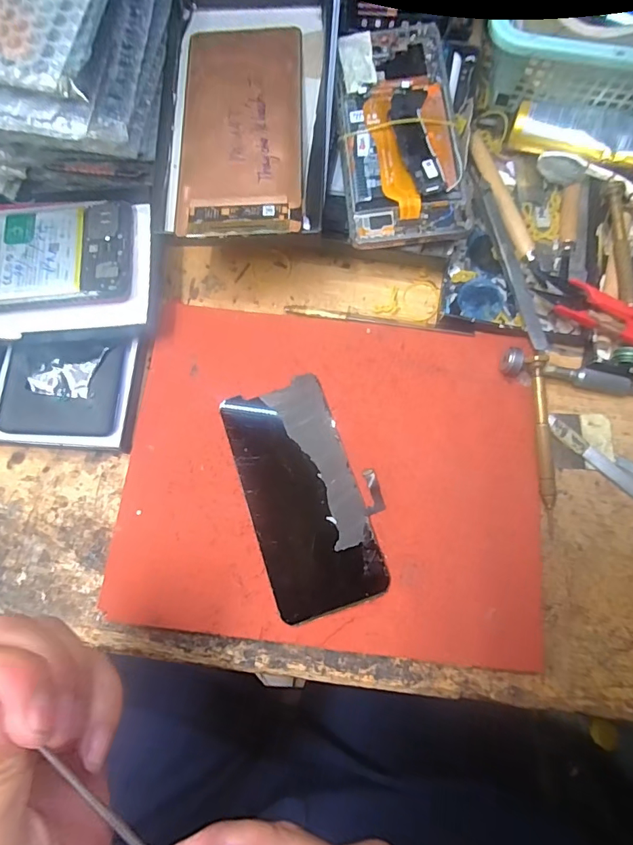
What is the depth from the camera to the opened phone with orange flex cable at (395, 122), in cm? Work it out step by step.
Edge pixels: (387, 29), (409, 244)
Real span across the line of sight ≈ 14.0 cm
Span in pixels = sqrt((409 - 387)^2 + (244 - 29)^2) = 216 px
Focal length ≈ 450 px
Depth = focal length * real span / span in pixels = 450 * 14.0 / 216 = 29.2 cm
